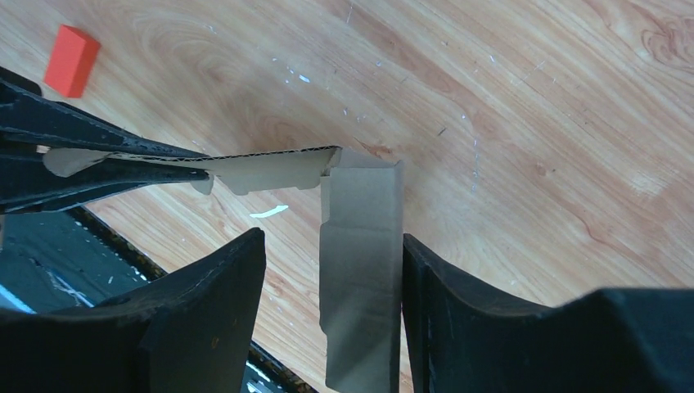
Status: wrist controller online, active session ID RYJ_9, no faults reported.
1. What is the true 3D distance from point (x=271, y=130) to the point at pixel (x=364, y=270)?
18.1 cm
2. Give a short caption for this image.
Two grippers handling a small box
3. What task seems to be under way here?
A small box's flap seems to be being opened or closed.
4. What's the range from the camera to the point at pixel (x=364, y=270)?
11.5 cm
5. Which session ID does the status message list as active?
RYJ_9
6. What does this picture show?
Black gripper fingers surround a small grey box with an open flap, which another dark tool is holding, above a wood-grain surface with a red block on it.
